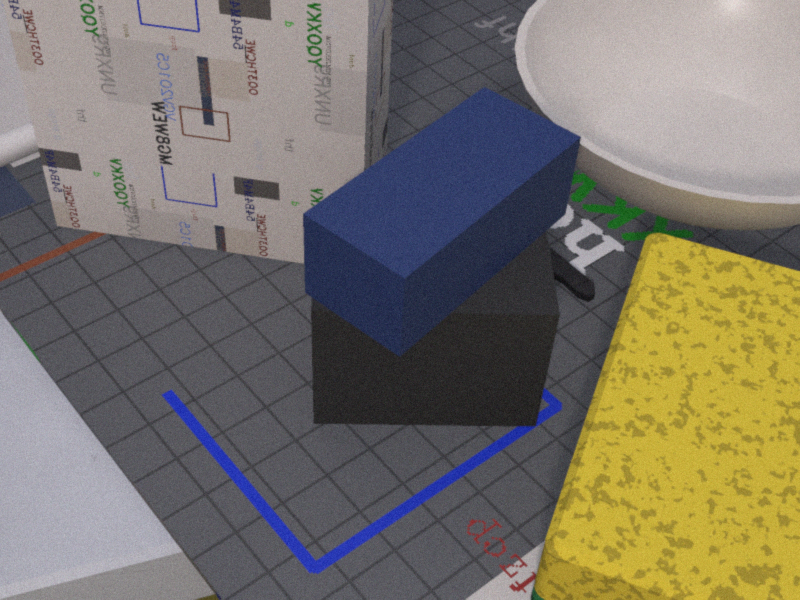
estimated depth of the surface at (685, 581): 23 centimeters
camera depth of the block at (437, 218): 24 centimeters
viewer distance to the surface at (759, 278): 29 centimeters
the surface at (376, 399) range from camera: 28 centimeters
lens-to-surface at (465, 334) distance: 26 centimeters
